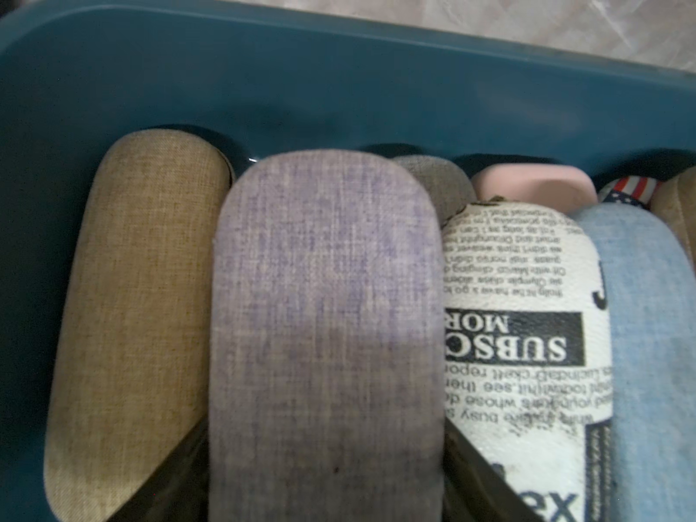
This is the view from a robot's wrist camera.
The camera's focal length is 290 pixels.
Before approaching the tan case at 143,292, how far must I move horizontally and vertically to be lined up? Left by 7.1 centimeters; up by 2.4 centimeters.
What's the left-right separation from the fingertips to the light blue case at 666,361? Right by 12.3 centimeters.
In which lateral direction, left or right, does the newspaper-print case at 517,315 sit relative to the gripper? Right.
Looking at this frame, should the TCP go left to align with the flag-print case at 629,190? Write 1 for yes and 0 for no. 0
What's the sideways correction so the jaws line up with the pink case at 533,188? Right by 10.7 centimeters.
Before approaching the grey case at 435,181, how far must I move horizontally and vertically to be lined up? Right by 5.3 centimeters; up by 5.6 centimeters.
Distance the end effector must still advance to come level with the light blue case at 666,361? About 1.5 centimeters.
